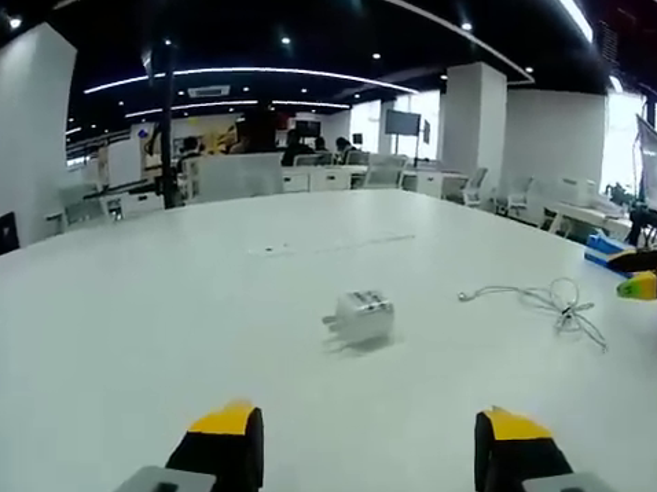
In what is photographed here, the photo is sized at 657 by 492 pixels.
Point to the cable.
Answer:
[549, 303]

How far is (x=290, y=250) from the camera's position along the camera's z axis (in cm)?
45.4

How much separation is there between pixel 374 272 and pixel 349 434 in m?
0.24

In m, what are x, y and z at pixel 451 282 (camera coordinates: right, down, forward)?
(0.154, 0.045, 0.341)

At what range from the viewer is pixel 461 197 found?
3.37m

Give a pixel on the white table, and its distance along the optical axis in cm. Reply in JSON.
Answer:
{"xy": [150, 347], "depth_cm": 21.7}

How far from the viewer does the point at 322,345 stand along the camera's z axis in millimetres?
229

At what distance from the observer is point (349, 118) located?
5728 mm

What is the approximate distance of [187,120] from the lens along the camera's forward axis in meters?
5.15

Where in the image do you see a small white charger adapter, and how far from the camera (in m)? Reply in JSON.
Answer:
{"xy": [360, 316], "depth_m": 0.217}

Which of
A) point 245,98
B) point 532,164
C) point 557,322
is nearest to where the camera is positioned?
point 557,322

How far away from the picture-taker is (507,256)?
0.43m

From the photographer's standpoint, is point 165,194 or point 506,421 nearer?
point 506,421

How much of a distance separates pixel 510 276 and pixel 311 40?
4.43 metres

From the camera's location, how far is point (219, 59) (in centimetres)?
377.5

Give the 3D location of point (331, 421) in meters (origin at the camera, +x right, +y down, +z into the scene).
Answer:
(0.000, 0.106, 0.155)

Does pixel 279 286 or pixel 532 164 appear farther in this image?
pixel 532 164

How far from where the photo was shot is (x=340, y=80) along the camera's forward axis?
17.101ft

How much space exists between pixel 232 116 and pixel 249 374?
6364 mm

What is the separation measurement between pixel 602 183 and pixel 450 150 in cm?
246.0
